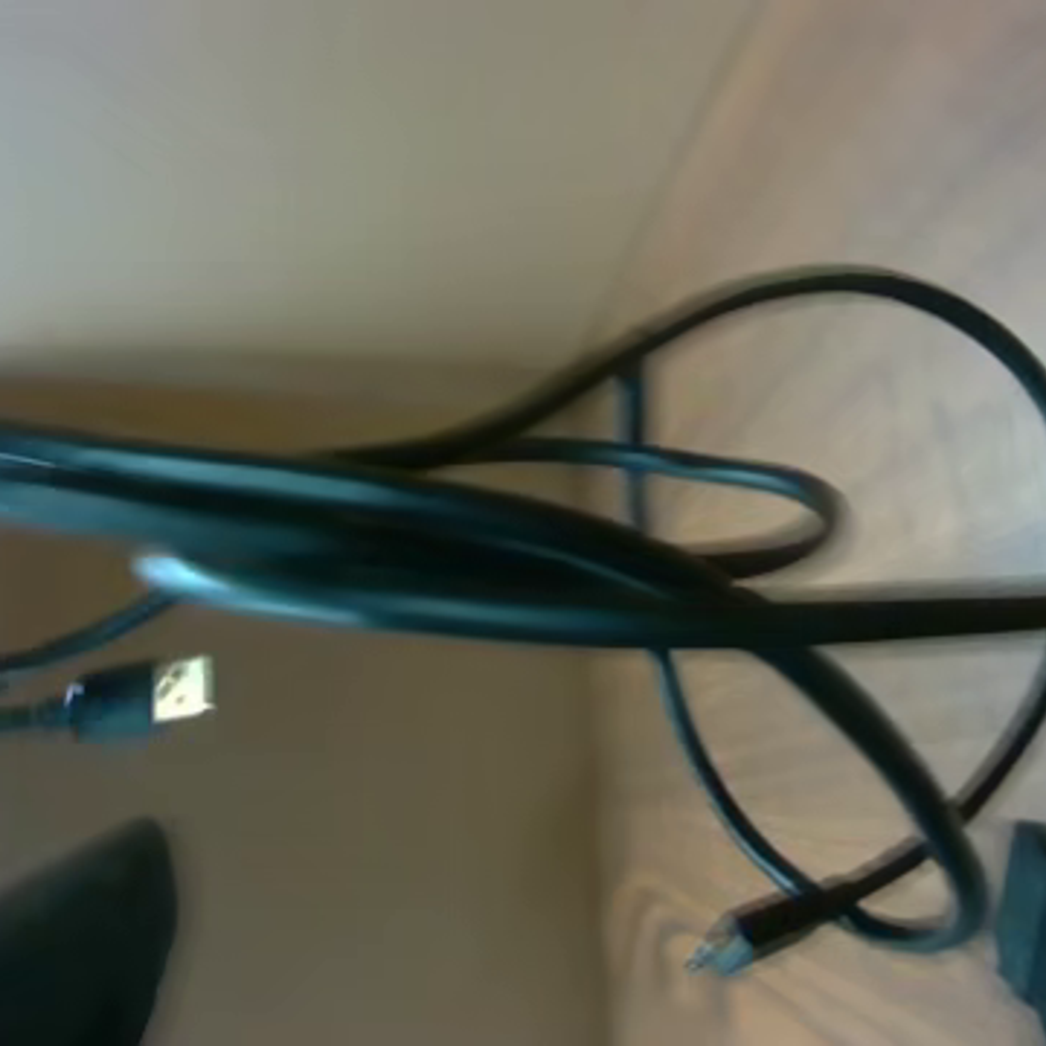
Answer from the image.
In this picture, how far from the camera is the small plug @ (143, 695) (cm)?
20.2
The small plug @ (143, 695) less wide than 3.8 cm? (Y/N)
Y.
